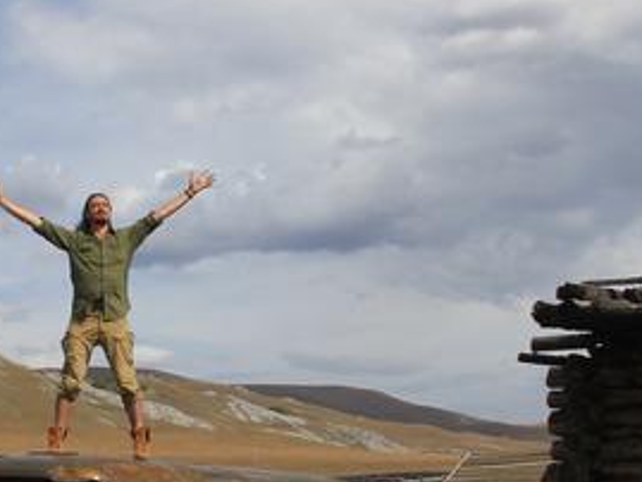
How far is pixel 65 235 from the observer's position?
402 inches

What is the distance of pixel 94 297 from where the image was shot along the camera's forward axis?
1020 cm

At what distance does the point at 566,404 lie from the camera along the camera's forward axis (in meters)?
9.17

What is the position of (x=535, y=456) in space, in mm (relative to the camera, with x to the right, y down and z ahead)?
(4979, 5058, 34228)

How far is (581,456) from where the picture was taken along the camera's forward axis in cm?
910

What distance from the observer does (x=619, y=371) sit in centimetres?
920

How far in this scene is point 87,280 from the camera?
33.4ft

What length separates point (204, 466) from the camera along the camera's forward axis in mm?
10363

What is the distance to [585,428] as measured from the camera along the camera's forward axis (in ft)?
29.9

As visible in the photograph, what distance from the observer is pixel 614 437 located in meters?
9.17

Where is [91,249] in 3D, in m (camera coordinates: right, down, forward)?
(-1.62, 0.06, 10.19)
